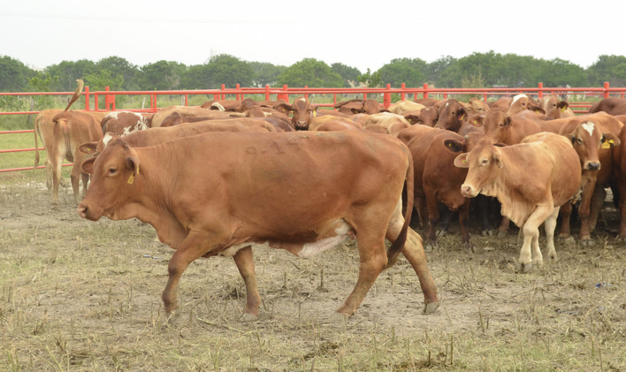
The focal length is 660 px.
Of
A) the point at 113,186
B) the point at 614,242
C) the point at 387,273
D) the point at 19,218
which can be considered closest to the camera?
the point at 113,186

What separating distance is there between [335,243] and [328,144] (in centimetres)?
73

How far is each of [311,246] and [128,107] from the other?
104ft

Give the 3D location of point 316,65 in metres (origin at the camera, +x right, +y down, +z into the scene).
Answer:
(0.37, -14.47, 78.94)

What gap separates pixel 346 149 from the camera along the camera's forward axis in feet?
15.4

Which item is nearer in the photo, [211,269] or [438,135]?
[211,269]

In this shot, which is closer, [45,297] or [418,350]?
[418,350]

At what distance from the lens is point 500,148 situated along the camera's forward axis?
656 cm

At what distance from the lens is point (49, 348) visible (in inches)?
160

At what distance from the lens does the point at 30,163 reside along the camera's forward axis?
1538cm

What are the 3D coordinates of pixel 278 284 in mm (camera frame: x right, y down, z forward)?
(-308, 873, 5785)

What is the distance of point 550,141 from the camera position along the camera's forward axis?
22.9 feet

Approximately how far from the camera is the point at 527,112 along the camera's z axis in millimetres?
9508

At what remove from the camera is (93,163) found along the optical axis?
201 inches

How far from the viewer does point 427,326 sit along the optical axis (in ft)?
15.2

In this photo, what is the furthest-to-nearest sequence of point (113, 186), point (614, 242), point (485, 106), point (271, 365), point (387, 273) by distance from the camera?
point (485, 106), point (614, 242), point (387, 273), point (113, 186), point (271, 365)

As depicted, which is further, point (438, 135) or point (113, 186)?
point (438, 135)

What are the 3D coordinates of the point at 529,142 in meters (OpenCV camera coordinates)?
(2.31, -0.46, 7.02)

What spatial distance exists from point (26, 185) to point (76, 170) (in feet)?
8.73

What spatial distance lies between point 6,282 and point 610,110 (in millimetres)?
10279

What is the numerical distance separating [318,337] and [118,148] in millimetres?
1958

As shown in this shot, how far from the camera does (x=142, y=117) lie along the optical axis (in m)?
10.1

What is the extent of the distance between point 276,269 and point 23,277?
2.30 meters
